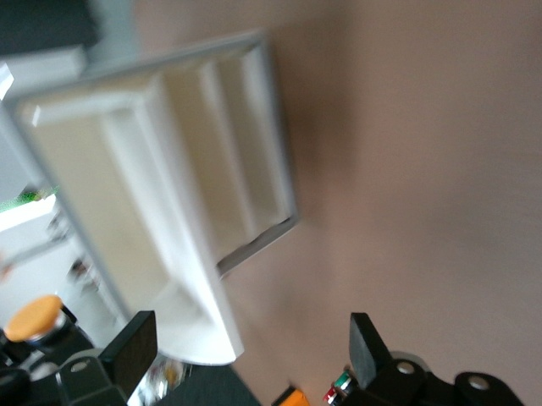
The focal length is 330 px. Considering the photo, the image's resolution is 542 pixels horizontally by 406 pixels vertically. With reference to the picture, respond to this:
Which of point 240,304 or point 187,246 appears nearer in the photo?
point 187,246

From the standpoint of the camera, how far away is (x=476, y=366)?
1.258 feet

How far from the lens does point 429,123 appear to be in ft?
0.987

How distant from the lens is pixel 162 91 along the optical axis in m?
0.359

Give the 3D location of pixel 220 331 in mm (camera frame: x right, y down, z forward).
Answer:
(-65, 154, 404)

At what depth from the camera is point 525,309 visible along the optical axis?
12.13 inches

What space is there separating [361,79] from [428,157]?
0.104 metres

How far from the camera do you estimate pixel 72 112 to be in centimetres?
31.0

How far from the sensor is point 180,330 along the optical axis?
41.4cm

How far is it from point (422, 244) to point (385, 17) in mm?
235

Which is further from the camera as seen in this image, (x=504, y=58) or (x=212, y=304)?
(x=212, y=304)

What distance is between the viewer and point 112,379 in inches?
4.31

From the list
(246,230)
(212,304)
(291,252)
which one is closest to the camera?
(212,304)

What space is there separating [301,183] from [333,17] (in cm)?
22.3

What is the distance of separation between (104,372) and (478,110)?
0.998 ft

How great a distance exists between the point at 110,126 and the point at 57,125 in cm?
4.6

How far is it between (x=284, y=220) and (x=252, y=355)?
72.4cm

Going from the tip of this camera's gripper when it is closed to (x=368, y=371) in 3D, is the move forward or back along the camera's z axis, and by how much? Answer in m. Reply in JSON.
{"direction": "back", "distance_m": 0.043}

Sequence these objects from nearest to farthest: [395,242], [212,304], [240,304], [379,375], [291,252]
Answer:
[379,375]
[212,304]
[395,242]
[291,252]
[240,304]

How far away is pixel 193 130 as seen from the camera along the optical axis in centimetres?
41.4

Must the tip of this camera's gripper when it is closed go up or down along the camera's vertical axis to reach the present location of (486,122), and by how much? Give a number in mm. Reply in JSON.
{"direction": "up", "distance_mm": 131}

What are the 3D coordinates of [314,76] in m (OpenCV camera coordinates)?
(0.047, -0.151, 0.379)

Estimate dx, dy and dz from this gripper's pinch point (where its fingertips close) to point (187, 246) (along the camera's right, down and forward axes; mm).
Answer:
(-78, -21, 171)

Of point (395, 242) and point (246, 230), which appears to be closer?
point (395, 242)

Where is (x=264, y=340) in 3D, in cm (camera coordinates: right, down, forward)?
(-2.5, 37.5, 91.6)

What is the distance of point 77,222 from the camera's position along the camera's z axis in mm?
323

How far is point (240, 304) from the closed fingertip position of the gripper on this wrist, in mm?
810
